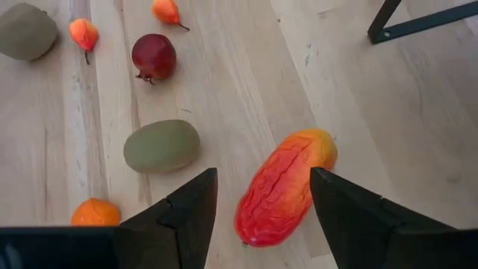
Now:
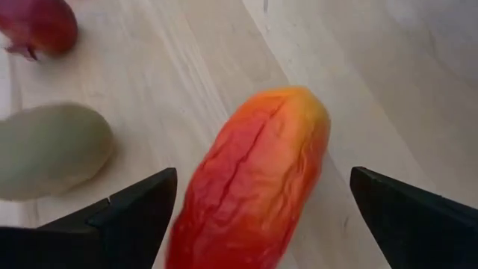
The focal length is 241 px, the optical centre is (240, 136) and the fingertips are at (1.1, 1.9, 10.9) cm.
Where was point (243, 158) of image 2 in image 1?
[284, 171]
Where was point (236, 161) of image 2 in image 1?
[280, 172]
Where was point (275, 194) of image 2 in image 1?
[299, 193]
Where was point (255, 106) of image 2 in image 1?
[294, 142]
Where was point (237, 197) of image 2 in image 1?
[279, 191]
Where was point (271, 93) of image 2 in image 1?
[304, 134]
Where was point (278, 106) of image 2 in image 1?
[306, 144]
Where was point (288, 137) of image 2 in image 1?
[310, 163]
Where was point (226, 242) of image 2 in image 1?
[271, 213]
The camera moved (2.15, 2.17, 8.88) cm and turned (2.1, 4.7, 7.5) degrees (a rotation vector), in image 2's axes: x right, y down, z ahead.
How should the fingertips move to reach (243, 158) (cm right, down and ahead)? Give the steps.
In image 1: (284, 171)
Lens distortion: small
Corrected for the turn = (284, 171) rotated by (-2.1, -4.7, -7.5) degrees = (269, 175)
Disparity in x = 269 − 243 = 26 px
Pixels from centre = 269 − 240 = 29 px
Depth = (focal length × move right − pixels from centre × move ahead) ÷ disparity = (241 × 2.15 − 29 × 8.88) ÷ 26 = (518.15 − 257.52) ÷ 26 = 260.63 ÷ 26 = 10.0 cm
Right of the camera = (x − centre x) × depth ÷ focal length = (243 − 240) × 10.0 ÷ 241 = 0.1 cm
Down from the camera = (y − centre y) × depth ÷ focal length = (158 − 136) × 10.0 ÷ 241 = 0.9 cm
Offset = (right, down, depth) − fingertips = (0.1, 0.9, 10.0) − (1.1, 1.9, 10.9) = (-1.0, -1.0, -0.9) cm
Would the fingertips close on that exact spot? maybe
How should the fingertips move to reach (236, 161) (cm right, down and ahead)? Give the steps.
In image 1: (280, 172)
Lens distortion: small
Corrected for the turn = (280, 172) rotated by (-2.1, -4.7, -7.5) degrees = (265, 176)
Disparity in x = 265 − 236 = 29 px
Pixels from centre = 265 − 240 = 25 px
Depth = (focal length × move right − pixels from centre × move ahead) ÷ disparity = (241 × 2.15 − 25 × 8.88) ÷ 29 = (518.15 − 222) ÷ 29 = 296.15 ÷ 29 = 10.2 cm
Right of the camera = (x − centre x) × depth ÷ focal length = (236 − 240) × 10.2 ÷ 241 = -0.2 cm
Down from the camera = (y − centre y) × depth ÷ focal length = (161 − 136) × 10.2 ÷ 241 = 1.1 cm
Offset = (right, down, depth) − fingertips = (-0.2, 1.1, 10.2) − (1.1, 1.9, 10.9) = (-1.3, -0.8, -0.7) cm
Would the fingertips close on that exact spot? yes
